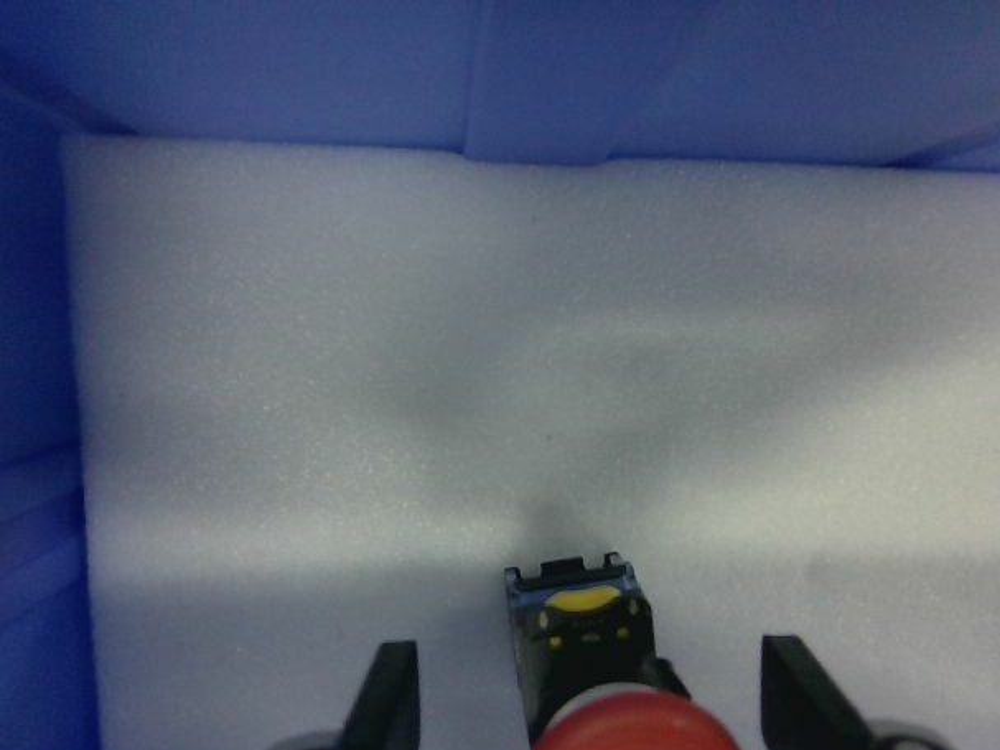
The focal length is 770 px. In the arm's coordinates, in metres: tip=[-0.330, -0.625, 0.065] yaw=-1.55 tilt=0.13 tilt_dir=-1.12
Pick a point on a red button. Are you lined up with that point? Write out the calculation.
Red button: at (631, 740)
Where the gripper would land: (586, 671)
Offset right in the image ≈ 0.001 m
Offset up in the image ≈ 0.005 m (as if seen from straight overhead; perspective puts the point's pixel below the landing spot)
Image right, in the arm's axes = (cos(yaw), sin(yaw)) = (cos(-1.55), sin(-1.55)) = (0.021, -1.000)
Image up, in the arm's axes = (-sin(yaw), cos(yaw)) = (1.000, 0.021)
Move = offset right × image right + offset up × image up = 0.001 × (0.021, -1.000) + 0.005 × (1.000, 0.021) = (0.005, -0.001) m
Goal = tip + move = (-0.330, -0.625) + (0.005, -0.001) = (-0.325, -0.626) m
Length of the move = √(0.005² + (-0.001)²) = 0.005 m
Lined up (within 0.02 m)? 0.005 < 0.02, so yes
